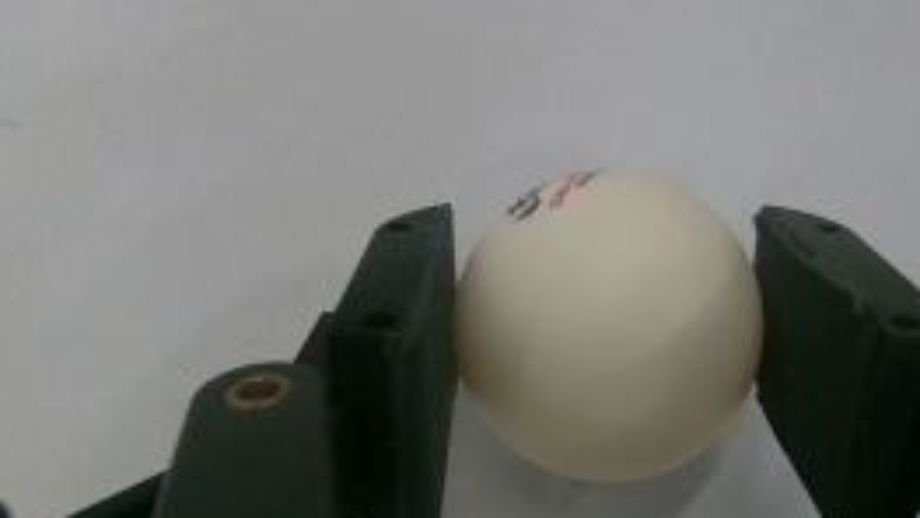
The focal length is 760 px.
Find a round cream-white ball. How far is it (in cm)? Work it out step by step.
Pixel: (606, 323)
Opposite edges: (608, 173), (608, 481)
Apparent size = 481 - 173 = 308 px
Actual size ~ 3.5 cm
Distance = focal length * actual size / apparent size = 760 * 3.5 / 308 = 8.6 cm
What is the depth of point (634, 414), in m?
0.081
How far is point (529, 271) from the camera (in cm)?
8.3
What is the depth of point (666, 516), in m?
0.114
